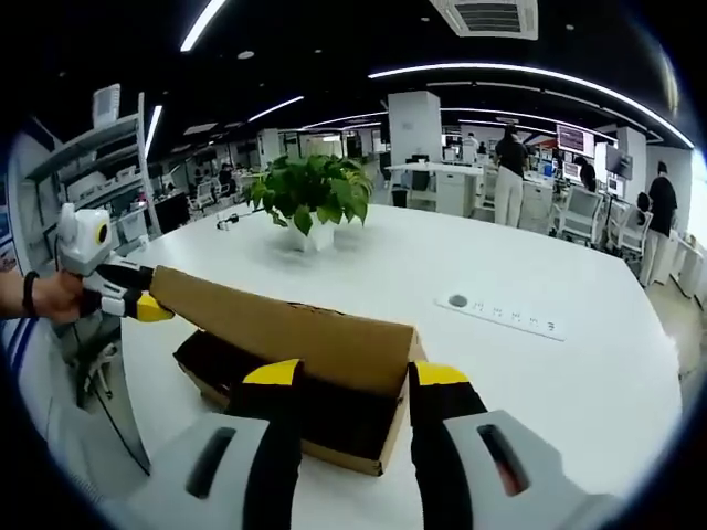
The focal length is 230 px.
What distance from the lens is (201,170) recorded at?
16.313 feet

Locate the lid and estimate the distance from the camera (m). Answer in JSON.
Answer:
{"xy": [287, 326], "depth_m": 0.133}

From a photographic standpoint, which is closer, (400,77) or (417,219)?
(417,219)

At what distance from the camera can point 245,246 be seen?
0.80 metres

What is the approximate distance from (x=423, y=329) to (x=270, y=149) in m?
6.74

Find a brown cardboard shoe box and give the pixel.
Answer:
(343, 447)

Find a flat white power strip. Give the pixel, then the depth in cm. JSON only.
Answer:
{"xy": [503, 315], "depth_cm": 37.9}

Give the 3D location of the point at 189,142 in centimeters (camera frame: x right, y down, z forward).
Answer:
(-446.0, -318.6, 450.4)

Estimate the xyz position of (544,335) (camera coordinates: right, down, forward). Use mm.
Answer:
(350, 137, 309)

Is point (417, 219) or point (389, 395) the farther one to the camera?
point (417, 219)

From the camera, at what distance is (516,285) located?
1.495 feet

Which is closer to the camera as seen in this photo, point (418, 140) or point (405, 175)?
point (405, 175)

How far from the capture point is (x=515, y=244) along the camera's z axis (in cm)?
64.5

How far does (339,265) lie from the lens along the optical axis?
61.3cm

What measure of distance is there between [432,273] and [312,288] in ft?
0.94

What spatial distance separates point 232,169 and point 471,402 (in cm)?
678.4

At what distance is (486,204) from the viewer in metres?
2.48

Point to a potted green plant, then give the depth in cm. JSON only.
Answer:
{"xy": [309, 193], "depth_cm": 57.9}

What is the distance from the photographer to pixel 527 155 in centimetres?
178.1

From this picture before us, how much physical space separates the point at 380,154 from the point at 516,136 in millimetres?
4069

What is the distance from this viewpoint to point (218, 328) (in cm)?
14.8
